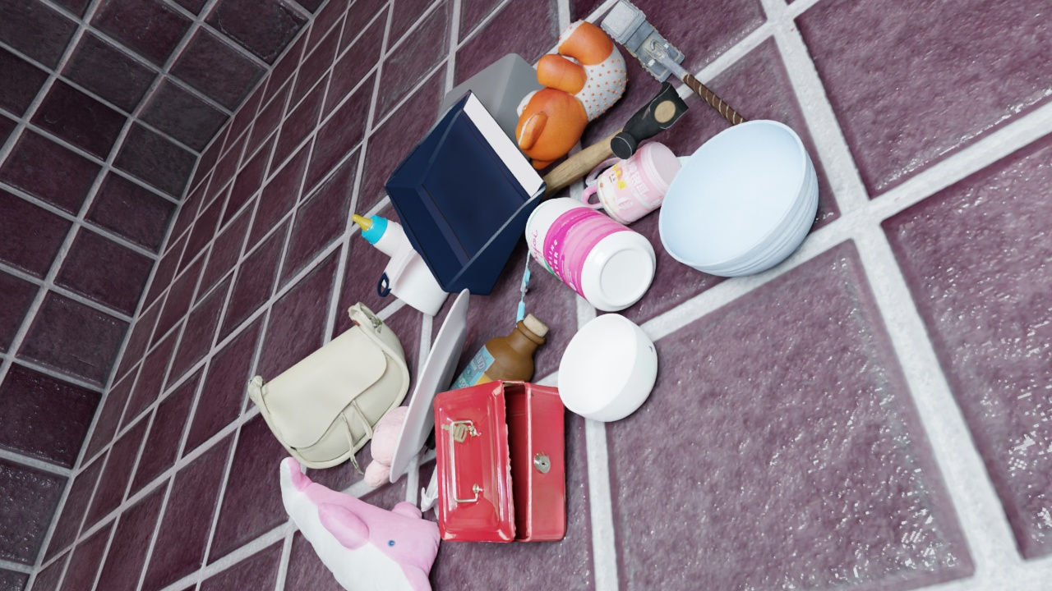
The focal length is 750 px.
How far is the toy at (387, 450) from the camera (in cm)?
98.3
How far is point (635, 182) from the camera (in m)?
0.887
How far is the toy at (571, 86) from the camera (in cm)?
96.0
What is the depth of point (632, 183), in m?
0.800
